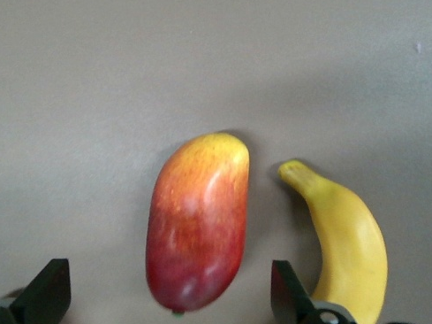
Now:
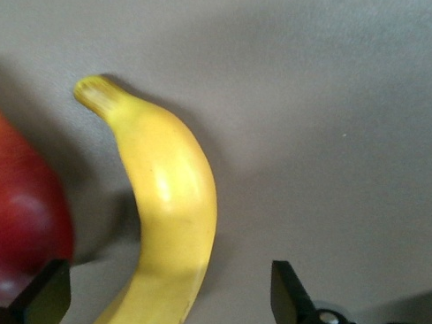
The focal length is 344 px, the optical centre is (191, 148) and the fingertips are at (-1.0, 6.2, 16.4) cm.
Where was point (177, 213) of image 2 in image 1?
[365, 265]
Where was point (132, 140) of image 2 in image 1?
[328, 209]
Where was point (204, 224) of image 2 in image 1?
[383, 275]
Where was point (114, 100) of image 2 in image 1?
[312, 180]
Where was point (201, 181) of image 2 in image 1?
[382, 242]
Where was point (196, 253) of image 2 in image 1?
[376, 296]
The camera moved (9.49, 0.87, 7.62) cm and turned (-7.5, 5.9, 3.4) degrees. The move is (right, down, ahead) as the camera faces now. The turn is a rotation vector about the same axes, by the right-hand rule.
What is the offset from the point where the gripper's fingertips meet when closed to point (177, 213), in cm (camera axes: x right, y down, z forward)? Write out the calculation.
Same point in image 1: (365, 265)
Lens distortion: small
Without the rotation = (365, 265) rotated by (7.5, -5.9, -3.4) degrees = (323, 204)
Parallax in x = 323 - 177 = 146 px
Pixels from centre = 323 - 191 = 132 px
Depth = (focal length * move right - pixels from centre * move ahead) / parallax = (344 * 9.49 - 132 * 7.62) / 146 = (3264.56 - 1005.84) / 146 = 2258.72 / 146 = 15.5 cm
Right of the camera = (x - centre x) * depth / focal length = (177 - 191) * 15.5 / 344 = -0.6 cm
Down from the camera = (y - centre y) * depth / focal length = (213 - 148) * 15.5 / 344 = 2.9 cm
Offset = (right, down, depth) - fingertips = (-0.6, 2.9, 15.5) - (-1.0, 6.2, 16.4) = (0.4, -3.3, -0.9) cm
Between the fingers? no
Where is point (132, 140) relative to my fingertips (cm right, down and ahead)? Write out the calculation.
Same point in image 1: (328, 209)
Lens distortion: small
Without the rotation = (328, 209) rotated by (7.5, -5.9, -3.4) degrees = (289, 155)
Parallax in x = 289 - 132 = 157 px
Pixels from centre = 289 - 191 = 98 px
Depth = (focal length * move right - pixels from centre * move ahead) / parallax = (344 * 9.49 - 98 * 7.62) / 157 = (3264.56 - 746.76) / 157 = 2517.8 / 157 = 16.0 cm
Right of the camera = (x - centre x) * depth / focal length = (132 - 191) * 16.0 / 344 = -2.7 cm
Down from the camera = (y - centre y) * depth / focal length = (140 - 148) * 16.0 / 344 = -0.4 cm
Offset = (right, down, depth) - fingertips = (-2.7, -0.4, 16.0) - (-1.0, 6.2, 16.4) = (-1.7, -6.6, -0.4) cm
Between the fingers? no
